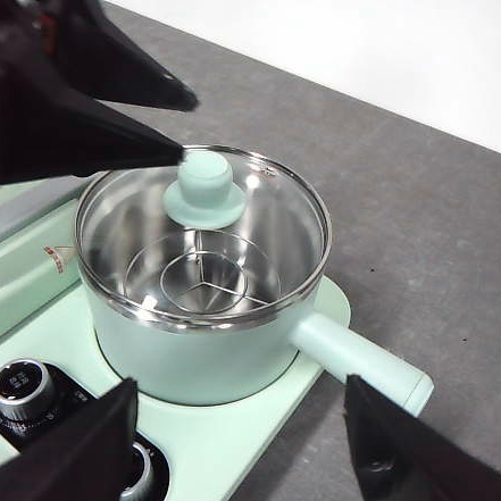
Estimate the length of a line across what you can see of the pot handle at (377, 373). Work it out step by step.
Actual span ≈ 8.1 cm
Opposite edges: (295, 327), (426, 401)
Apparent span = √((426 − 295)² + (401 − 327)²) = 150 px
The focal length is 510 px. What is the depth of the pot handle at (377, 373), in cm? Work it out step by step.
Depth = focal length × actual span / apparent span = 510 × 8.1 / 150 = 27.5 cm
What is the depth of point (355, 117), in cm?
69.3
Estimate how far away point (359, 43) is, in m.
0.68
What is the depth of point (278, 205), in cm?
34.3
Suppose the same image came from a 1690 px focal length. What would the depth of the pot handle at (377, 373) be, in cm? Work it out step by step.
Depth = focal length × actual span / apparent span = 1690 × 8.1 / 150 = 91.3 cm
